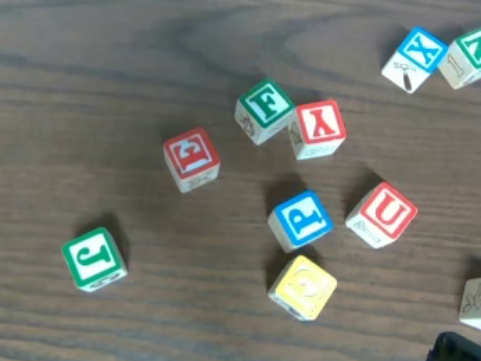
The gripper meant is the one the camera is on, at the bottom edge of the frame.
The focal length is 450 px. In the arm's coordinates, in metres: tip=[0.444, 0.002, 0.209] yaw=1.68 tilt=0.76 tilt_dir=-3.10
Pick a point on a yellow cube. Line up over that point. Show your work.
Yellow cube: pixel (304, 288)
Going straight down, the gripper lands at: (186, 346)
Gap right in the picture ≈ 0.073 m
Gap up in the picture ≈ 0.035 m
Picture right, in the arm's axes = (cos(yaw), sin(yaw)) = (cos(1.68), sin(1.68)) = (-0.109, 0.994)
Picture up, in the arm's axes = (-sin(yaw), cos(yaw)) = (-0.994, -0.109)
Move = gap right × picture right + gap up × picture up = 0.073 × (-0.109, 0.994) + 0.035 × (-0.994, -0.109) = (-0.043, 0.069) m
Target = tip + move = (0.444, 0.002) + (-0.043, 0.069) = (0.401, 0.071) m
Distance to move = √((-0.043)² + 0.069²) = 0.081 m
Lined up before moving (within 0.02 m)? 0.081 ≥ 0.02, so no
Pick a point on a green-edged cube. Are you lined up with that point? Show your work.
Green-edged cube: pixel (97, 267)
Going straight down, the gripper lands at: (186, 346)
Gap right in the picture ≈ -0.056 m
Gap up in the picture ≈ 0.047 m
Picture right, in the arm's axes = (cos(yaw), sin(yaw)) = (cos(1.68), sin(1.68)) = (-0.109, 0.994)
Picture up, in the arm's axes = (-sin(yaw), cos(yaw)) = (-0.994, -0.109)
Move = gap right × picture right + gap up × picture up = -0.056 × (-0.109, 0.994) + 0.047 × (-0.994, -0.109) = (-0.041, -0.061) m
Target = tip + move = (0.444, 0.002) + (-0.041, -0.061) = (0.403, -0.059) m
Distance to move = √((-0.041)² + (-0.061)²) = 0.073 m
Lined up (within 0.02 m)? 0.073 ≥ 0.02, so no
